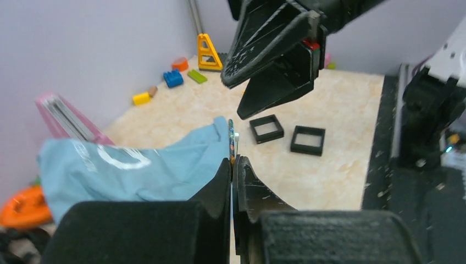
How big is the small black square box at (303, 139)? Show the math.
Actual size ≈ 7.1 cm
Endpoints: (292, 138), (323, 142)
Size in pixels = √((323 - 292)² + (142 - 138)²) = 31 px
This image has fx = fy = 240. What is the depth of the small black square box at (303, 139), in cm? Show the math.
Depth = focal length × actual size / size in pixels = 240 × 7.1 / 31 = 55.0 cm
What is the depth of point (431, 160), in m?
0.45
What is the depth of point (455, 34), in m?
0.38
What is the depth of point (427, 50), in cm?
66.1
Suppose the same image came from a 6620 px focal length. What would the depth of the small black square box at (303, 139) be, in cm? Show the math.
Depth = focal length × actual size / size in pixels = 6620 × 7.1 / 31 = 1516.2 cm
